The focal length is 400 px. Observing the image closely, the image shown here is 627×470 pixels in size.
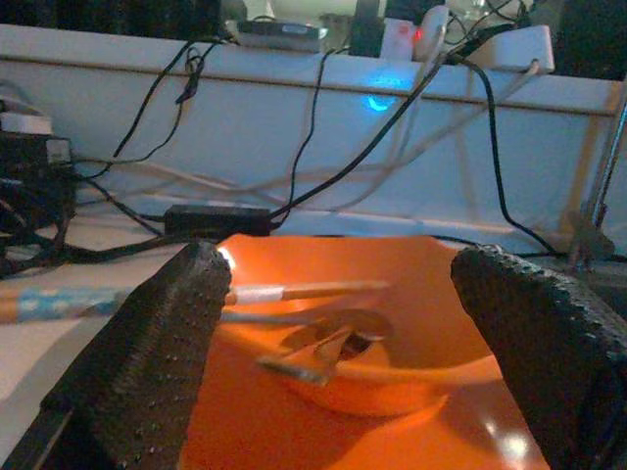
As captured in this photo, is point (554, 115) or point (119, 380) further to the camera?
point (554, 115)

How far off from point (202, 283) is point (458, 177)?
495 millimetres

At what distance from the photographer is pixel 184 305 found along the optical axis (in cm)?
7.7

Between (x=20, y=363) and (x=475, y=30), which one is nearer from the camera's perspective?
(x=20, y=363)

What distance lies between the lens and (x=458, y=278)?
0.103 metres

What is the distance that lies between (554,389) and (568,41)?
2.103 feet

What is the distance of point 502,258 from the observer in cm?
9.1

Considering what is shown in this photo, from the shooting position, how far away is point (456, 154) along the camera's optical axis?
0.514 metres

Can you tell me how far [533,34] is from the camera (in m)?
0.440

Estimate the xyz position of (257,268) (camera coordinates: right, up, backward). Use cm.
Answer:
(-4.0, -2.0, -26.1)

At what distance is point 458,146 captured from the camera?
1.675 feet

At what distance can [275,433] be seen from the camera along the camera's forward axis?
0.175 metres

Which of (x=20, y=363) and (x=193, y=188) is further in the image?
(x=193, y=188)

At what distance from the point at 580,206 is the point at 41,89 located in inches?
28.65

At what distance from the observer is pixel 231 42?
0.474 metres

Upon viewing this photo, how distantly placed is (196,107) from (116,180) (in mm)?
151

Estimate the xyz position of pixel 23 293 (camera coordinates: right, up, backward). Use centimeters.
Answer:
(-8.6, -1.6, -11.4)
